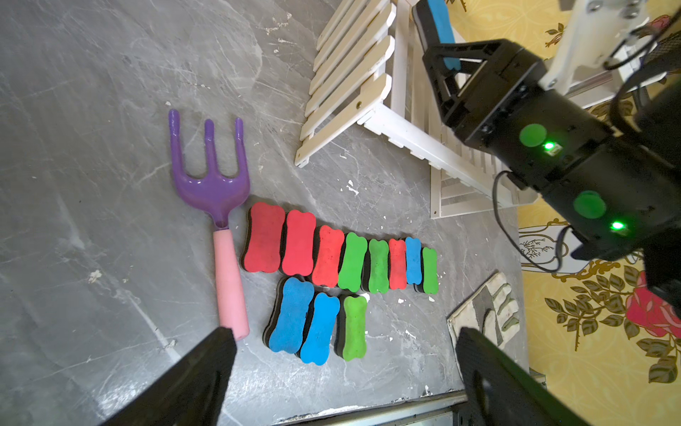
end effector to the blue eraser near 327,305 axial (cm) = 14.8
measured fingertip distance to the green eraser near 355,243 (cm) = 23.8
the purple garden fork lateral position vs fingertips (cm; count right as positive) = -13.3
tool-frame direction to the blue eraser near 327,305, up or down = down
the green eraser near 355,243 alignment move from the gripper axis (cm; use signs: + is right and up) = (2.0, -10.5)
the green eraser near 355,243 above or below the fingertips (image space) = above
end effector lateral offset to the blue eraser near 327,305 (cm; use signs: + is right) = -1.7
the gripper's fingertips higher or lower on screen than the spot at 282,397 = higher
